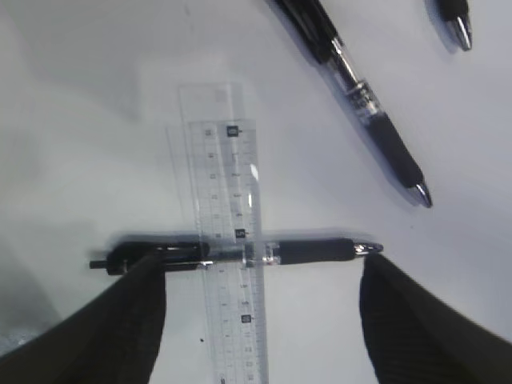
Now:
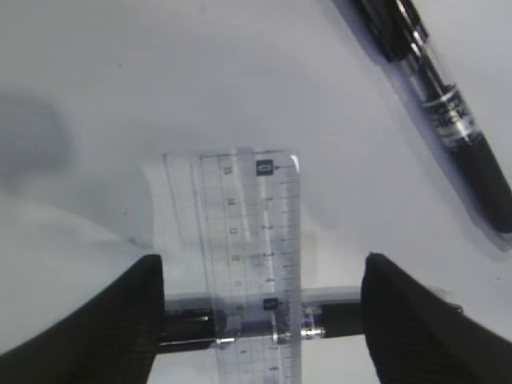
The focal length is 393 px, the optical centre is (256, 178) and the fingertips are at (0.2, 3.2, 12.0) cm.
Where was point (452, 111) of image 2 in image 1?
[362, 97]
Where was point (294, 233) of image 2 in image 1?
[254, 180]
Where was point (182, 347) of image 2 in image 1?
[178, 267]
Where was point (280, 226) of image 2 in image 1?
[244, 174]
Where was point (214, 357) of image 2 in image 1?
[201, 275]
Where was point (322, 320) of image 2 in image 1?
[280, 252]
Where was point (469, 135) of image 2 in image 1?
[375, 114]
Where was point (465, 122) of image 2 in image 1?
[371, 105]
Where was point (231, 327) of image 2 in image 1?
[212, 254]
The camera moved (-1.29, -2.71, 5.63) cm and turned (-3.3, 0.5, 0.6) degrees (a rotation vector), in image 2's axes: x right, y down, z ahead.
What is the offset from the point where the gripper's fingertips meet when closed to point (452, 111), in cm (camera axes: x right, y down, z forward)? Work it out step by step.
In image 1: (362, 97)
Lens distortion: small
With the camera's turn undone = (362, 97) rotated by (3.3, -0.5, -0.6) degrees = (359, 72)
Shift in x = 359 - 452 = -93 px
Pixels from centre = 359 - 256 = 103 px
Depth = (focal length · move right - pixels from centre · move ahead) / shift = (393 · (-1.29) - 103 · 5.63) / (-93) = (-506.97 - 579.89) / (-93) = -1086.86 / (-93) = 11.7 cm
Right of the camera = (x - centre x) · depth / focal length = (452 - 256) · 11.7 / 393 = 5.8 cm
Down from the camera = (y - centre y) · depth / focal length = (111 - 178) · 11.7 / 393 = -2.0 cm
From the fingertips = (right, down, depth) - fingertips = (5.8, -2.0, 11.7) - (0.2, 3.2, 12.0) = (5.6, -5.2, -0.3) cm
Between the fingers? no
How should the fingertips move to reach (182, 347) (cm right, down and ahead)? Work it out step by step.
In image 1: (178, 267)
Lens distortion: small
With the camera's turn undone = (178, 267) rotated by (3.3, -0.5, -0.6) degrees = (176, 244)
Shift in y = 244 - 347 = -103 px
Pixels from centre = 244 - 178 = 66 px
Depth = (focal length · move down - pixels from centre · move ahead) / shift = (393 · (-2.71) - 66 · 5.63) / (-103) = (-1065.03 - 371.58) / (-103) = -1436.61 / (-103) = 13.9 cm
Right of the camera = (x - centre x) · depth / focal length = (182 - 256) · 13.9 / 393 = -2.6 cm
Down from the camera = (y - centre y) · depth / focal length = (347 - 178) · 13.9 / 393 = 6.0 cm
From the fingertips = (right, down, depth) - fingertips = (-2.6, 6.0, 13.9) - (0.2, 3.2, 12.0) = (-2.8, 2.8, 1.9) cm
Between the fingers? no
